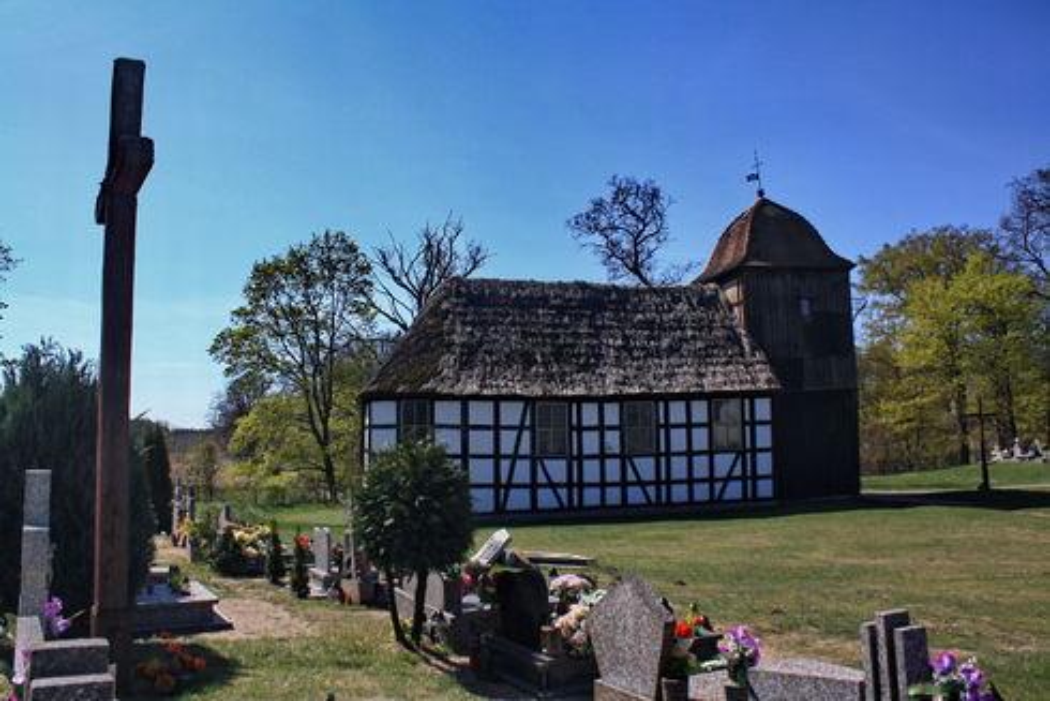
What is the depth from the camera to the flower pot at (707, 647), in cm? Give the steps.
Edges: (689, 650), (720, 650)
True span across the view ≈ 29.4 cm
Span in pixels = 720 - 689 = 31 px
Focal length ≈ 970 px
Distance = focal length × true span / span in pixels = 970 × 29.4 / 31 = 919.9 cm
